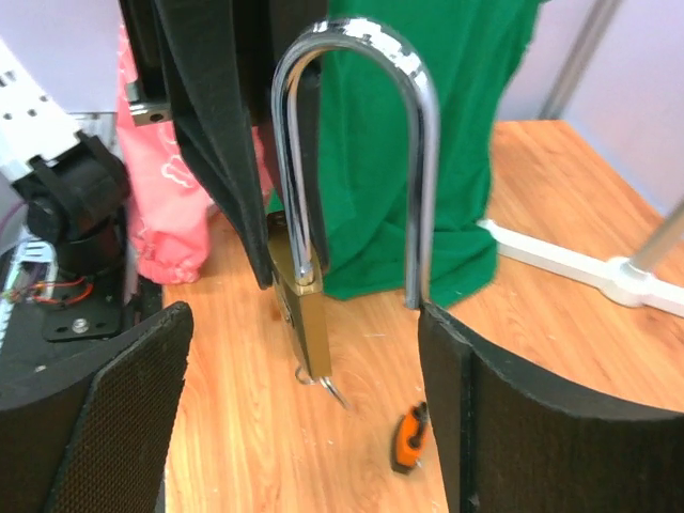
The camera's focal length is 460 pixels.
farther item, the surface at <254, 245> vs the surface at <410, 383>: The surface at <410, 383>.
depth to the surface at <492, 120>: 59.0 centimeters.
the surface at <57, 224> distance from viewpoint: 38.3 centimeters.
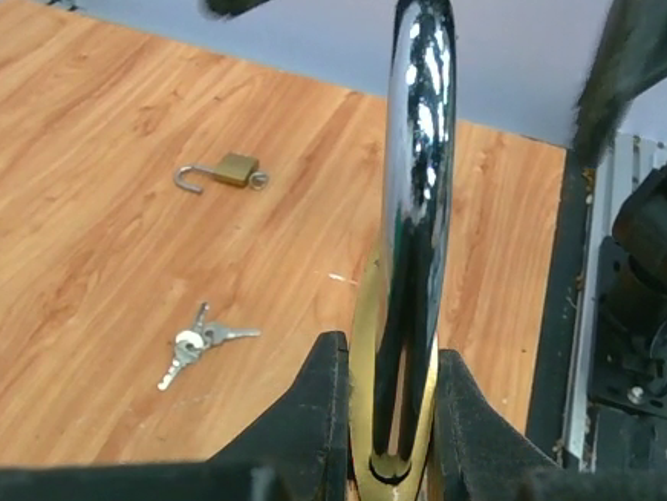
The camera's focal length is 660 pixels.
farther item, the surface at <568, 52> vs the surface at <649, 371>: The surface at <568, 52>.
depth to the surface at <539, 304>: 56.8 centimeters.
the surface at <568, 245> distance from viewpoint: 63.1 centimeters.
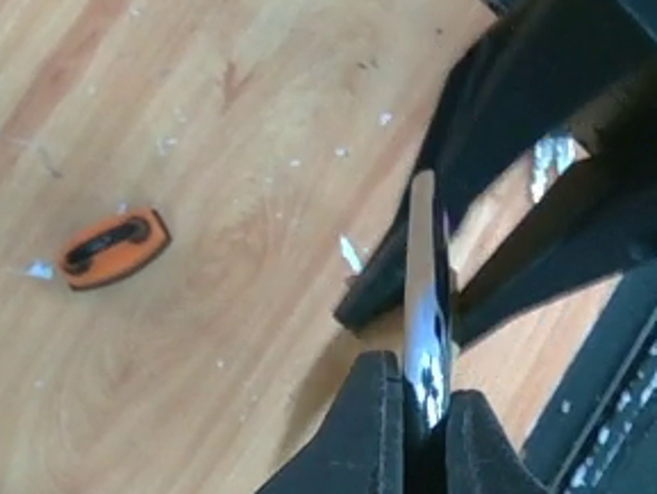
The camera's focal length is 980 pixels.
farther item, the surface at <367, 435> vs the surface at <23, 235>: The surface at <23, 235>.
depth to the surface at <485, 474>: 10.1 centimeters.
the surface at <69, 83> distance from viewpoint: 44.3 centimeters.
